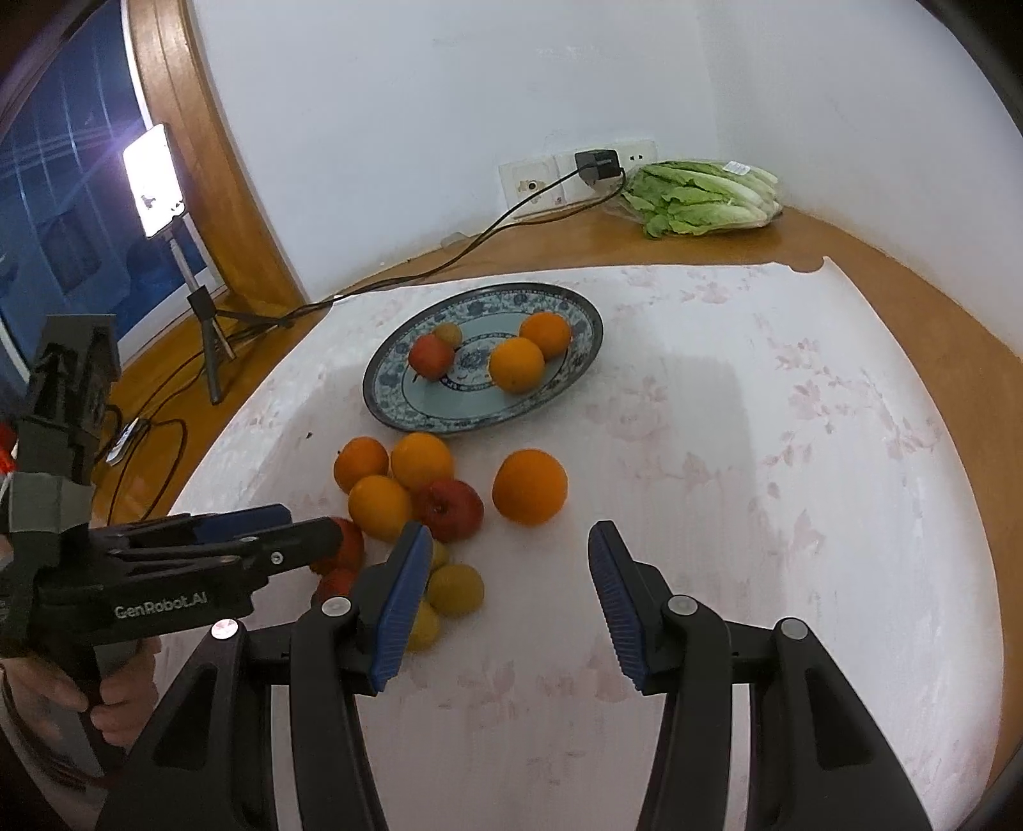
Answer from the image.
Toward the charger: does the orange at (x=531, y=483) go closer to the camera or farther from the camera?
farther
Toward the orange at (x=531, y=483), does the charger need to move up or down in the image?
down
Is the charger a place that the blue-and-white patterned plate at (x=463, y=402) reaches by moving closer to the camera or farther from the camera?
farther
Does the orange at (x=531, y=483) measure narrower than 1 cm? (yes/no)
no
